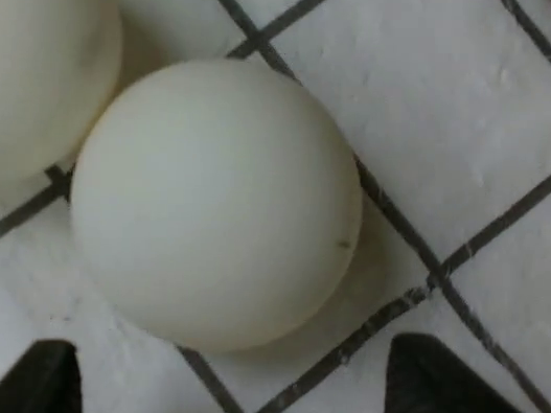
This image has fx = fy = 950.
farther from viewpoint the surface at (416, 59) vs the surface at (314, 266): The surface at (416, 59)
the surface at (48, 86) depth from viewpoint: 11.6 cm
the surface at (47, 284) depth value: 14.5 cm
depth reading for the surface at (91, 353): 14.5 cm
